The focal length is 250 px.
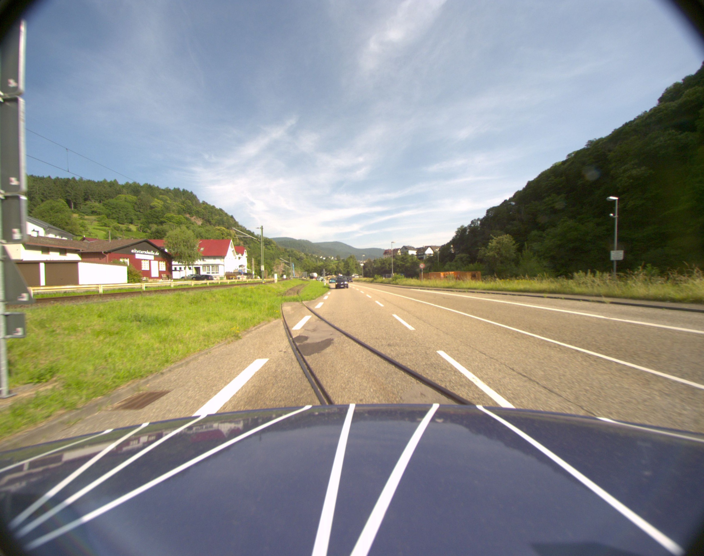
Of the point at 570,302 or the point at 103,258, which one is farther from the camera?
the point at 103,258

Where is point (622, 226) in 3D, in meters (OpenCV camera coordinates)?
(82.82, -16.74, 75.96)

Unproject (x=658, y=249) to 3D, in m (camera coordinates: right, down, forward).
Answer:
(70.79, -7.20, 57.37)

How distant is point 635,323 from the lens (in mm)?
6757

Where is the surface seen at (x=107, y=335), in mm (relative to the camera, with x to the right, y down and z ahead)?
(-5680, 1264, 5711)

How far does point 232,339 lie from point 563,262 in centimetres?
9927

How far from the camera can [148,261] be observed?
46132 mm

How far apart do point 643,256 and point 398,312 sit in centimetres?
8389

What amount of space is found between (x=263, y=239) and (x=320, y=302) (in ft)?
60.6

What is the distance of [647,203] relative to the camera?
6715 centimetres

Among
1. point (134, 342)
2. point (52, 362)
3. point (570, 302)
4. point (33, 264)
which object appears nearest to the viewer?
point (52, 362)

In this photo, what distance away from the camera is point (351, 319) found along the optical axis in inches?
395

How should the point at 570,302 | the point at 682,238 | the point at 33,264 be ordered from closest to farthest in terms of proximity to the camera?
the point at 570,302 → the point at 33,264 → the point at 682,238

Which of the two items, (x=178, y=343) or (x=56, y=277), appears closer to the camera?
(x=178, y=343)

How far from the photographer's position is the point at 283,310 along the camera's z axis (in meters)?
14.0

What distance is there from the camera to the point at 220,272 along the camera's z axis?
64573 mm

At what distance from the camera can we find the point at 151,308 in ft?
29.9

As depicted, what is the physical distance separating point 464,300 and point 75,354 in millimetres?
15450

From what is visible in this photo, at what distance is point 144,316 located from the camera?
769cm

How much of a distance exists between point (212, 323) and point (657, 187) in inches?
4504

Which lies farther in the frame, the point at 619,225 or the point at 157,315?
the point at 619,225

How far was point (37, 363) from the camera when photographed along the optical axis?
4327 mm

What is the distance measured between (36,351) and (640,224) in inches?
4515
